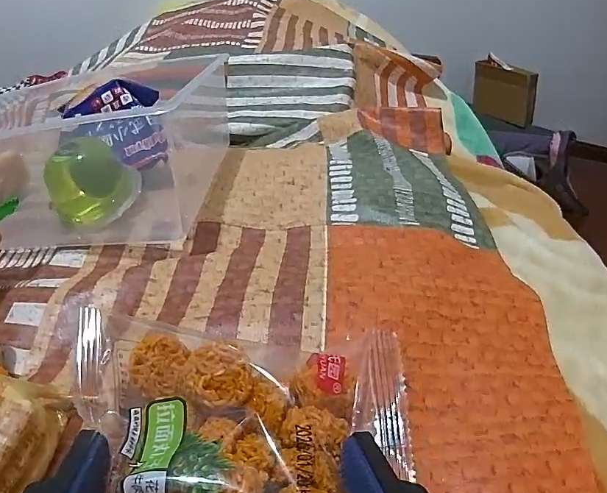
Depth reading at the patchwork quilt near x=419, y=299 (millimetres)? 189mm
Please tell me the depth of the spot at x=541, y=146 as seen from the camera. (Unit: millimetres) 1319mm
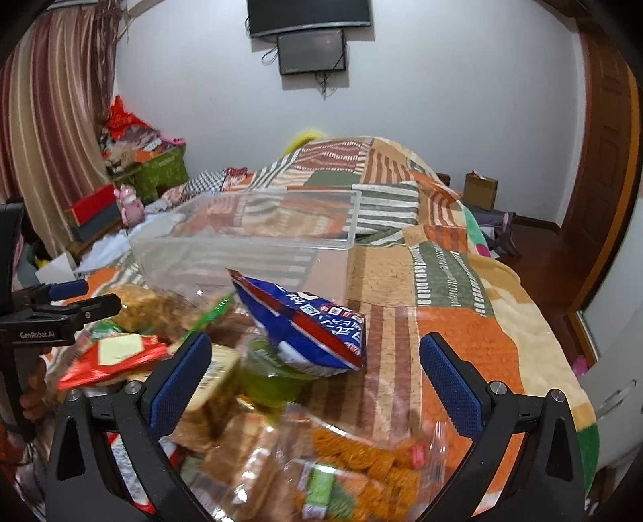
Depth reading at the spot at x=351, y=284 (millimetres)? 261mm
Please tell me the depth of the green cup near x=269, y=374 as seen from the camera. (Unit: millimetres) 135mm
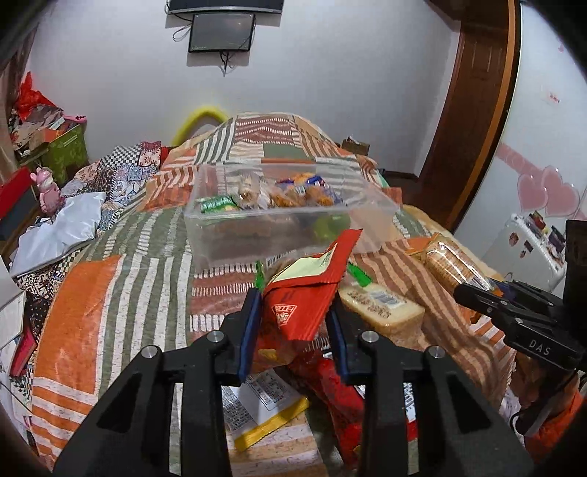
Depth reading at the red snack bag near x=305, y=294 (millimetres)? 92mm
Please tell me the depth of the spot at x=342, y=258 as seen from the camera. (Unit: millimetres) 100mm
